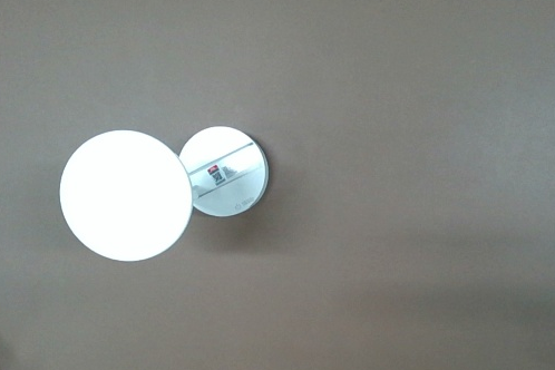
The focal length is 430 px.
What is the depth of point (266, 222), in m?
0.608
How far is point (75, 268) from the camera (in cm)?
63.2
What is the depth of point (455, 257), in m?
0.601
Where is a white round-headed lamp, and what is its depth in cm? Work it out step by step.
Position in the image: (126, 188)
Endpoints: (60, 195), (191, 195)
Size in the image = 191 − 60 = 131 px
True size ≈ 11.5 cm
Distance = focal length × true size ÷ size in the image = 430 × 11.5 ÷ 131 = 37.7 cm
